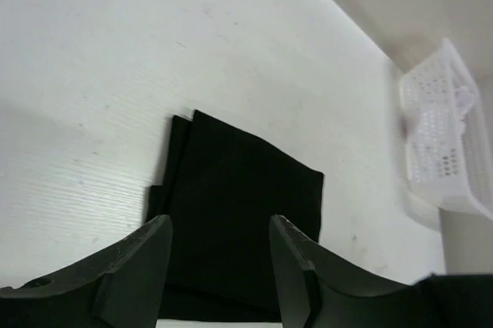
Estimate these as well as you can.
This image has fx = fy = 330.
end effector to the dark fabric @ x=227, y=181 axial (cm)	13.2
